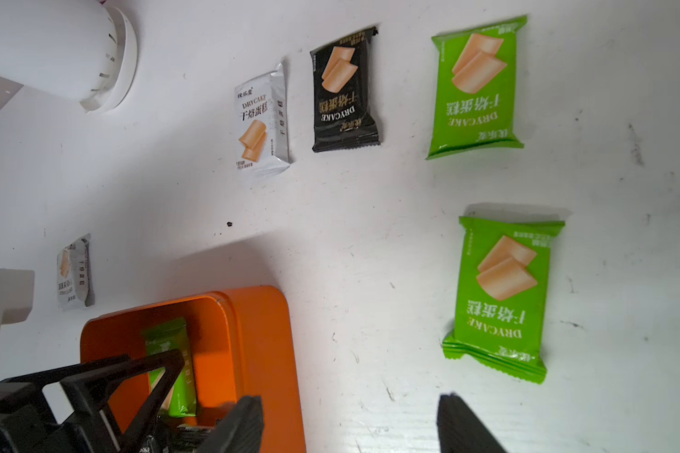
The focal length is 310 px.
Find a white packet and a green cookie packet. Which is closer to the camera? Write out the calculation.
White packet: at (261, 117), depth: about 25.3 cm
Green cookie packet: at (478, 52), depth: about 18.2 cm
Comparison: 18.2 < 25.3
Closer: green cookie packet
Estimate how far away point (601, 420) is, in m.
0.158
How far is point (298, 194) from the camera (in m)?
0.250
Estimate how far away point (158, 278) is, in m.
0.319
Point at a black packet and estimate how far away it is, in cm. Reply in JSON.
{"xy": [344, 120], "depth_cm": 21.9}
